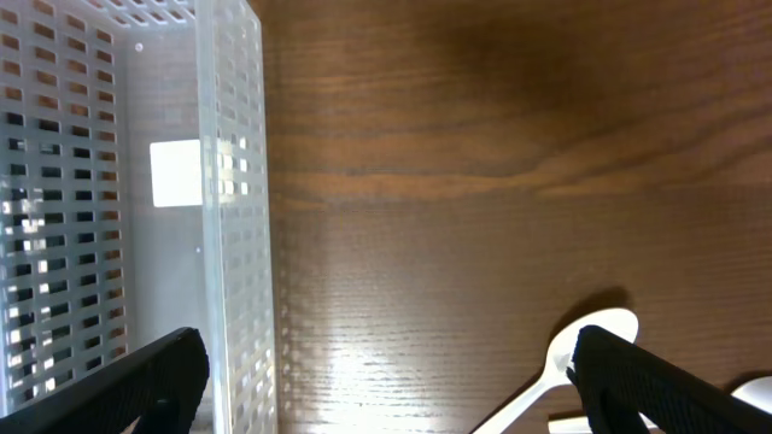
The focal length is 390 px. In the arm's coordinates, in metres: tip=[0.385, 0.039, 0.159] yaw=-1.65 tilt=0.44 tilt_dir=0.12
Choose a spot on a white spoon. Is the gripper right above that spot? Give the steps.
White spoon: pixel (618, 320)
Spot straight below the gripper: (406, 267)
Offset right in the picture ≈ 0.130 m
Offset up in the picture ≈ -0.028 m
Picture right, in the arm's axes = (cos(yaw), sin(yaw)) = (cos(-1.65), sin(-1.65)) = (-0.079, -0.997)
Picture up, in the arm's axes = (-sin(yaw), cos(yaw)) = (0.997, -0.079)
Move = offset right × picture right + offset up × picture up = 0.130 × (-0.079, -0.997) + (-0.028) × (0.997, -0.079) = (-0.038, -0.127) m
New position = tip + move = (0.385, 0.039) + (-0.038, -0.127) = (0.347, -0.088) m
Distance to move = √((-0.038)² + (-0.127)²) = 0.133 m
Lined up (within 0.02 m)? 0.133 ≥ 0.02, so no
